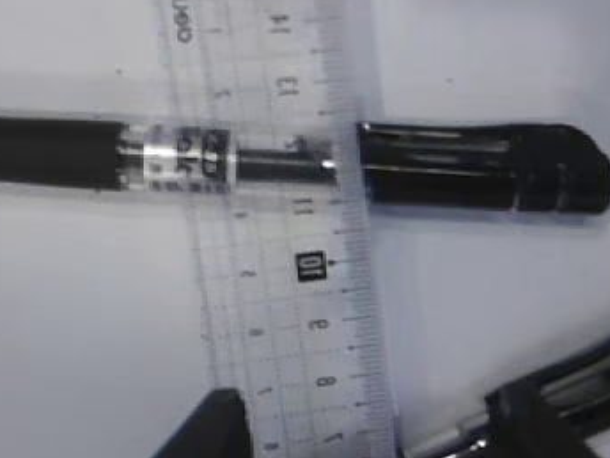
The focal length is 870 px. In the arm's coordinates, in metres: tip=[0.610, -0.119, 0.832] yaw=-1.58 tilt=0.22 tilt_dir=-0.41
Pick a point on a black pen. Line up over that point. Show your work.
Black pen: pixel (502, 165)
Going straight down, the gripper lands at: (342, 324)
Error right in the picture: about 0.028 m
Error up in the picture: about 0.029 m
Picture right, in the arm's axes = (cos(yaw), sin(yaw)) = (cos(-1.58), sin(-1.58)) = (-0.009, -1.000)
Picture up, in the arm's axes = (-sin(yaw), cos(yaw)) = (1.000, -0.009)
Move = error right * picture right + error up * picture up = 0.028 * (-0.009, -1.000) + 0.029 * (1.000, -0.009) = (0.029, -0.028) m
Goal = tip + move = (0.610, -0.119) + (0.029, -0.028) = (0.639, -0.147) m
Length of the move = sqrt(0.029^2 + (-0.028)^2) = 0.040 m
Already lined up (within 0.02 m)? 0.040 >= 0.02, so no
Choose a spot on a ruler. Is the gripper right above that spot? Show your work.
Ruler: pixel (250, 0)
Going straight down, the gripper lands at: (342, 324)
Error right in the picture: about -0.015 m
Error up in the picture: about 0.057 m
Picture right, in the arm's axes = (cos(yaw), sin(yaw)) = (cos(-1.58), sin(-1.58)) = (-0.009, -1.000)
Picture up, in the arm's axes = (-sin(yaw), cos(yaw)) = (1.000, -0.009)
Move = error right * picture right + error up * picture up = -0.015 * (-0.009, -1.000) + 0.057 * (1.000, -0.009) = (0.057, 0.014) m
Goal = tip + move = (0.610, -0.119) + (0.057, 0.014) = (0.667, -0.105) m
Length of the move = sqrt(0.057^2 + 0.014^2) = 0.059 m
Lined up (within 0.02 m)? 0.059 >= 0.02, so no
